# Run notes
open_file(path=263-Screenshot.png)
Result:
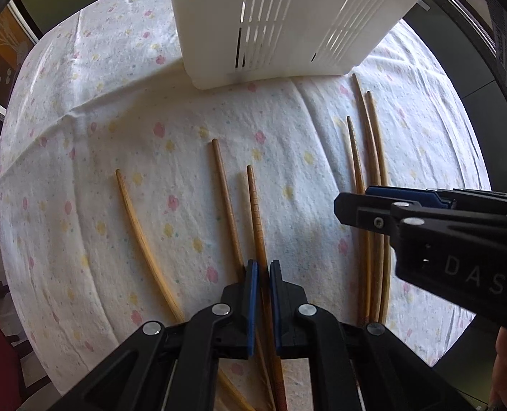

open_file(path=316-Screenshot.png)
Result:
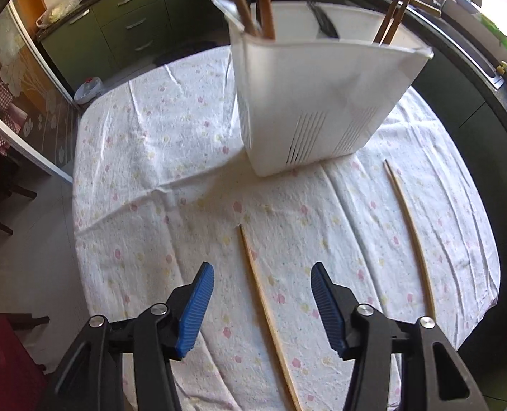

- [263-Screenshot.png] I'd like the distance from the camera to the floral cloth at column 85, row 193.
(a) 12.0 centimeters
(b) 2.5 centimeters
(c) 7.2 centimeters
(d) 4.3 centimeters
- a
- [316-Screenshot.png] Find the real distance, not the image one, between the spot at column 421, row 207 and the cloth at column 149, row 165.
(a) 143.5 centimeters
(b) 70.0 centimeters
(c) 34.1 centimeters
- c
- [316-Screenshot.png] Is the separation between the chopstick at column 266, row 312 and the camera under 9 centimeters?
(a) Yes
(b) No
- b
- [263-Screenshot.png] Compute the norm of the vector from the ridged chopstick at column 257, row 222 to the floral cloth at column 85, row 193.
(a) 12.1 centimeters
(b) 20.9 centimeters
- a
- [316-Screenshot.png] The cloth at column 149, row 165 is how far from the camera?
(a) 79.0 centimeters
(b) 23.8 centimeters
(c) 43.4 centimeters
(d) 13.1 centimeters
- b
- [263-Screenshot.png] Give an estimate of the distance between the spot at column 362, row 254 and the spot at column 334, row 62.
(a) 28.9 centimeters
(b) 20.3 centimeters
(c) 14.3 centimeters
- c
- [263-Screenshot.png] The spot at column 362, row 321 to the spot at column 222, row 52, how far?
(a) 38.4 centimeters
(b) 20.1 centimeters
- b
